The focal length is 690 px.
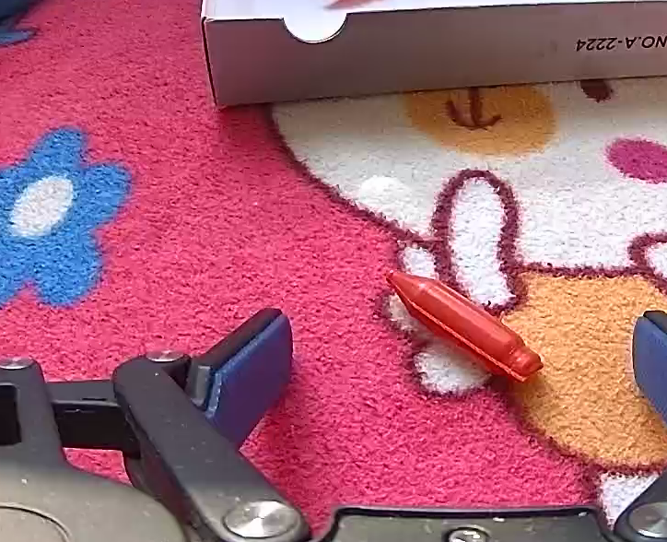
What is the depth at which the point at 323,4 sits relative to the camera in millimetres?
279

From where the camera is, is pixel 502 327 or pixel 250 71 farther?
pixel 250 71

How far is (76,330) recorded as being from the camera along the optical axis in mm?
182

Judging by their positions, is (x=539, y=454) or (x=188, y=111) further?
(x=188, y=111)

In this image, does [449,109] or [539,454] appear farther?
[449,109]

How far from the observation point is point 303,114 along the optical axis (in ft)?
0.77

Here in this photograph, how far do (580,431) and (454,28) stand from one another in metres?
0.14

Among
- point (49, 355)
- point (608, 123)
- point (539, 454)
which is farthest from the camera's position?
point (608, 123)

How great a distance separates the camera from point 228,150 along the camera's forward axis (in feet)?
0.74

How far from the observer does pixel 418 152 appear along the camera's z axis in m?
0.22

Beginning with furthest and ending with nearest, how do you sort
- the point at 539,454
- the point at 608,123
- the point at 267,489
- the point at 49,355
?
the point at 608,123, the point at 49,355, the point at 539,454, the point at 267,489

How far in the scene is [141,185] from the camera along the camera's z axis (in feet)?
0.71

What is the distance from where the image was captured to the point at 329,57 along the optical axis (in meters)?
0.22

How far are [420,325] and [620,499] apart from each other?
2.62 inches

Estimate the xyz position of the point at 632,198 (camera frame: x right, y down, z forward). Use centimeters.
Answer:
(9.1, -2.1, 19.6)

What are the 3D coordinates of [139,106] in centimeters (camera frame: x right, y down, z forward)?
(-7.3, -5.7, 24.2)

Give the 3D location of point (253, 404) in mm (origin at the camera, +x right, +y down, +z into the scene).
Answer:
(-16, 25, 129)

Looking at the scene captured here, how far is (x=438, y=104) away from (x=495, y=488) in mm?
137

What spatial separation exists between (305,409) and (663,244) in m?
0.11

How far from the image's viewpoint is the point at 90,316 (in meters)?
0.18

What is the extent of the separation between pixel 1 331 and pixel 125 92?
0.356 feet

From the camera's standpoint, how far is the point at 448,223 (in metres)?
0.20

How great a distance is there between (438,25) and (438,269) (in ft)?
0.28
